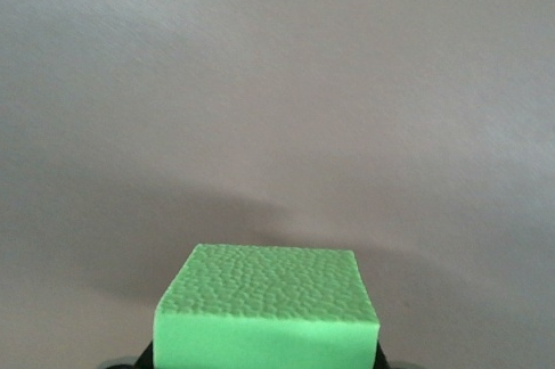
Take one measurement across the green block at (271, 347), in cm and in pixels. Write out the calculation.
True size ≈ 5.8 cm
Endpoints: (154, 347), (375, 347)
Size in the image = 375 − 154 = 221 px
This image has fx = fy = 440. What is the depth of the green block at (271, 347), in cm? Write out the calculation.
Depth = focal length × true size ÷ size in the image = 440 × 5.8 ÷ 221 = 11.5 cm
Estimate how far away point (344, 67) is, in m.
0.213
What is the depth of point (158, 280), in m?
0.236
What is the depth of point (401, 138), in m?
0.219
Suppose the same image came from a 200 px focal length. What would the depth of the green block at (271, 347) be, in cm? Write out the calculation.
Depth = focal length × true size ÷ size in the image = 200 × 5.8 ÷ 221 = 5.2 cm
